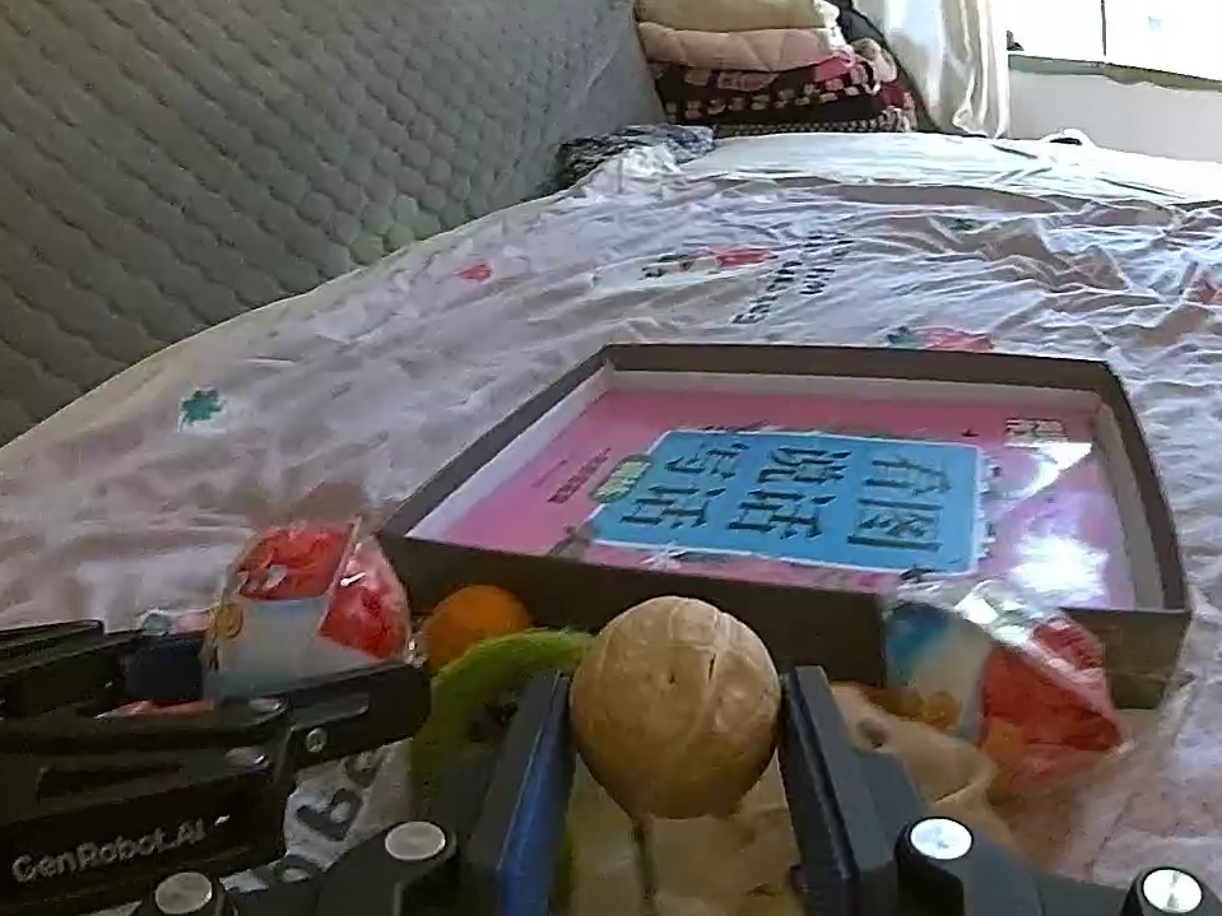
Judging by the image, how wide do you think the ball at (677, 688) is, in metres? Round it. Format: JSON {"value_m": 0.03}
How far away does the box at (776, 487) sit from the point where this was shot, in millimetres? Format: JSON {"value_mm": 358}
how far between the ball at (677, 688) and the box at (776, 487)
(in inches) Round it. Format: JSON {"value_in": 10}
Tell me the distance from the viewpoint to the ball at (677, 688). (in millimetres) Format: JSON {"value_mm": 106}
